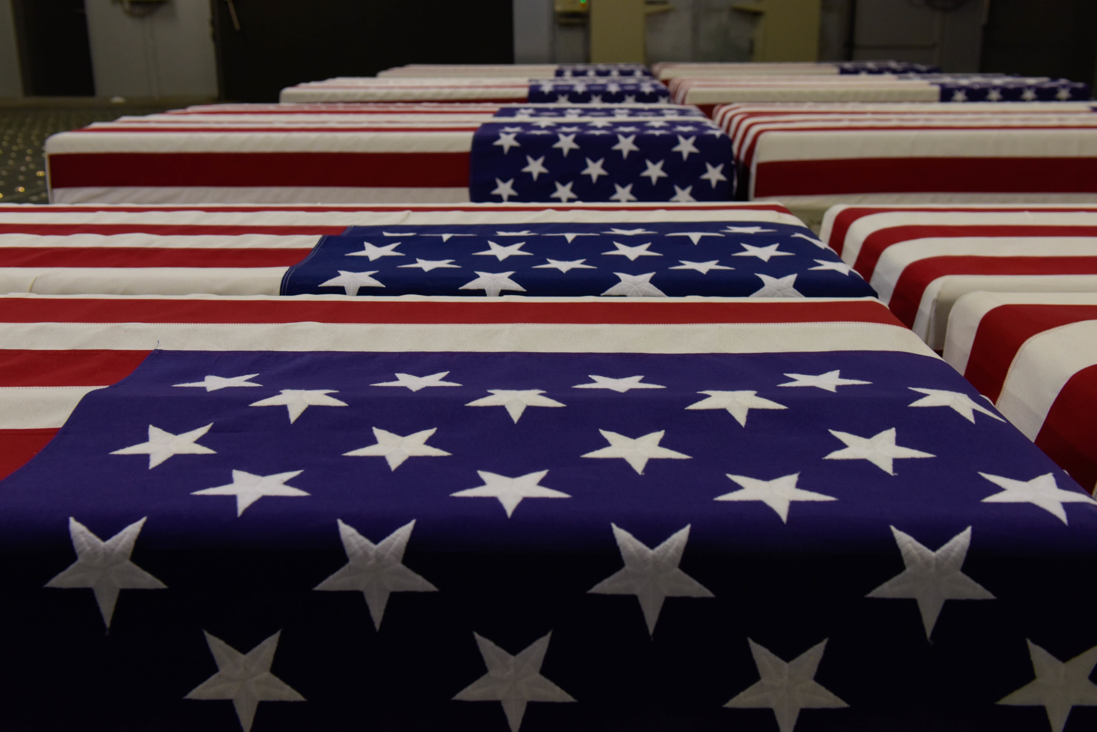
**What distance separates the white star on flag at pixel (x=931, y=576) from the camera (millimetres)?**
862

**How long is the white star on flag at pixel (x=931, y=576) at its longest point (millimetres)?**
91

